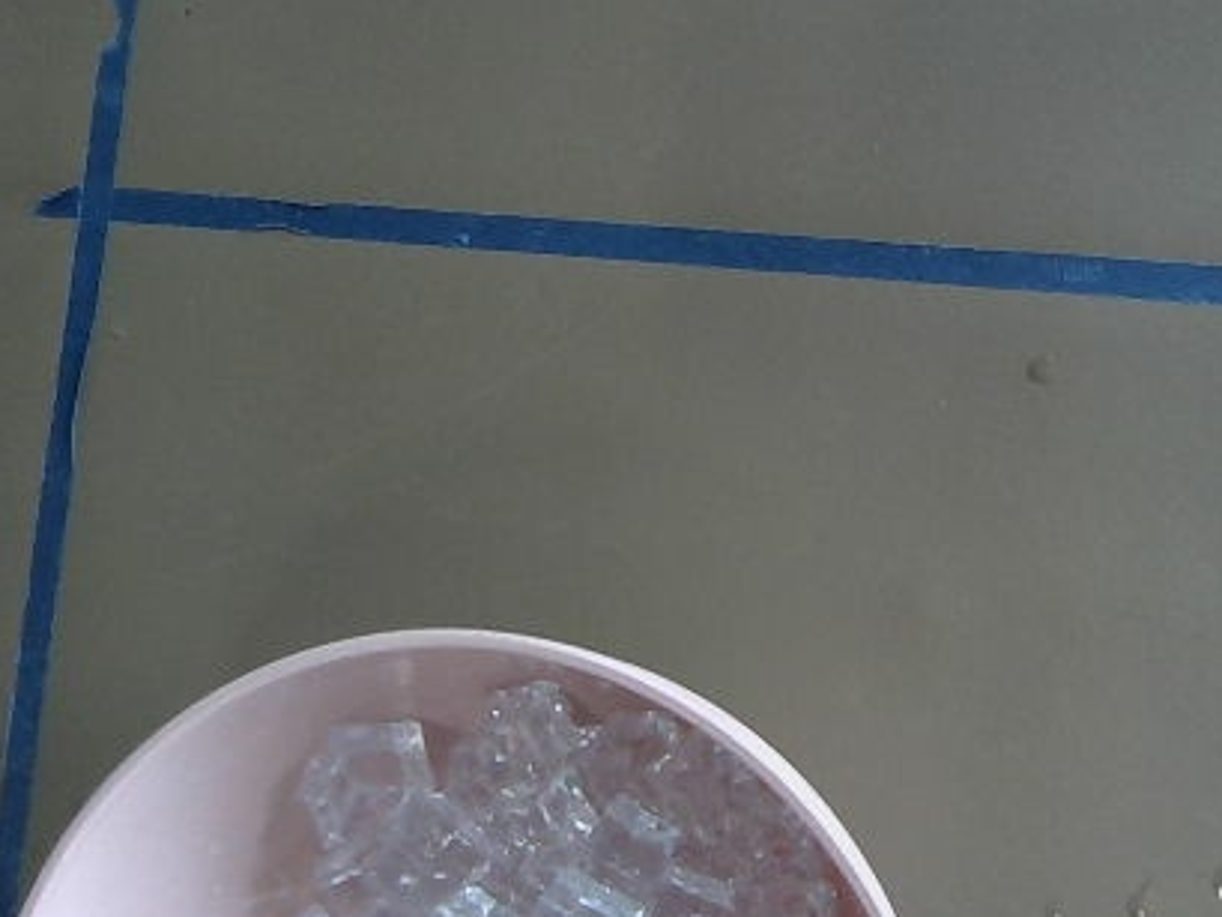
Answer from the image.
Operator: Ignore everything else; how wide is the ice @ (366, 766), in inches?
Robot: 1.3 in.
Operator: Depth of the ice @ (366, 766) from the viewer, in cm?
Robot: 33.4 cm.
